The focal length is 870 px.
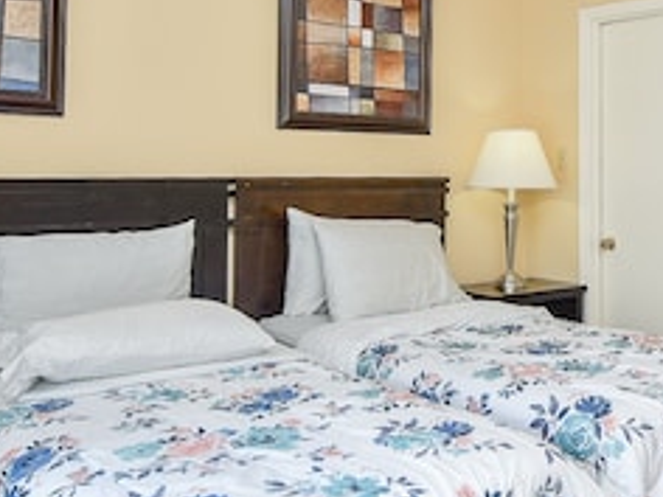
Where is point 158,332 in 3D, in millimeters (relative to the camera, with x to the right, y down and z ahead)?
(-463, 228, 2722)

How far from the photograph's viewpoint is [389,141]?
3.96 meters

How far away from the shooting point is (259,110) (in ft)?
11.9

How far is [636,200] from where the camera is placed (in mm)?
3841

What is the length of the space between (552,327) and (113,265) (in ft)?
4.87

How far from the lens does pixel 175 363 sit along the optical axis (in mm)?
2709

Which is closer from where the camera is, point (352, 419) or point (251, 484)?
point (251, 484)

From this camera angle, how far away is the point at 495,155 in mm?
3886

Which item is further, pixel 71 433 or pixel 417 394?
pixel 417 394

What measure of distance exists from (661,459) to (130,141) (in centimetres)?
220

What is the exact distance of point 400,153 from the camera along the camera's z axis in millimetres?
3997

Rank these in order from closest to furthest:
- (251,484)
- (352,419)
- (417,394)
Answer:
(251,484) < (352,419) < (417,394)

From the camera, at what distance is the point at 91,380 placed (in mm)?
2620

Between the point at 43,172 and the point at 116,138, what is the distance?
10.5 inches

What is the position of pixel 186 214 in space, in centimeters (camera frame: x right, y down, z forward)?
(-50, -14, 341)

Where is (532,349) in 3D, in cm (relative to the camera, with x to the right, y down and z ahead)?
(64, 32, 274)

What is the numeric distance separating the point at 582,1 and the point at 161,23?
1912 millimetres

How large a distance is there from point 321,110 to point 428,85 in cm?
57

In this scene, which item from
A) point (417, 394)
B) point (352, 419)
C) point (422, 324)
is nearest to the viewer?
point (352, 419)

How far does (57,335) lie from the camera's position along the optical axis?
2617 millimetres

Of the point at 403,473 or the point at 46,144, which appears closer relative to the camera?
the point at 403,473

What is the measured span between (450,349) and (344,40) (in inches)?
62.3

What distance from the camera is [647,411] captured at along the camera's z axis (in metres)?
2.09
